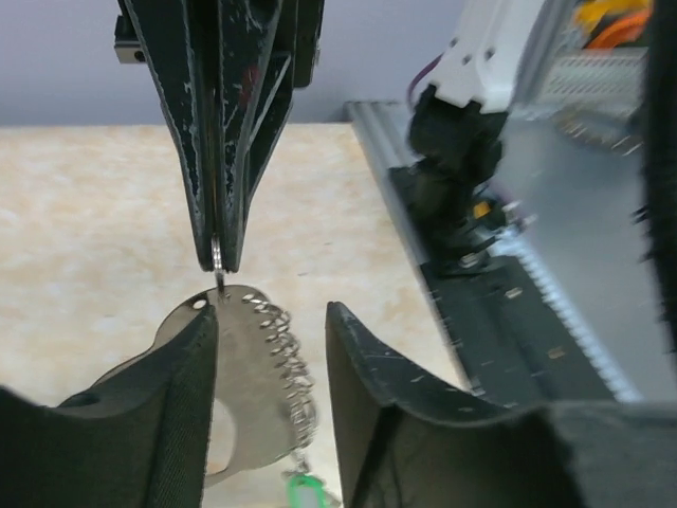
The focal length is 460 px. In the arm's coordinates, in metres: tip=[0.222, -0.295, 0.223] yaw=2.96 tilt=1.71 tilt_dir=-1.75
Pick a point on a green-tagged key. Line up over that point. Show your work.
Green-tagged key: pixel (305, 487)
Where the gripper would land: (274, 336)
Error right in the image ≈ 0.016 m
Error up in the image ≈ 0.022 m (measured in the arm's xy plane; from this camera angle, the point appears below the landing spot)
Image right, in the arm's axes = (cos(yaw), sin(yaw)) = (cos(2.96), sin(2.96)) = (-0.984, 0.181)
Image up, in the arm's axes = (-sin(yaw), cos(yaw)) = (-0.181, -0.984)
Move = error right * image right + error up * image up = 0.016 * (-0.984, 0.181) + 0.022 * (-0.181, -0.984) = (-0.020, -0.019) m
New position = tip + move = (0.222, -0.295) + (-0.020, -0.019) = (0.202, -0.314) m
Distance to move = sqrt((-0.020)^2 + (-0.019)^2) = 0.028 m
Already lined up (within 0.02 m)? 0.028 >= 0.02, so no
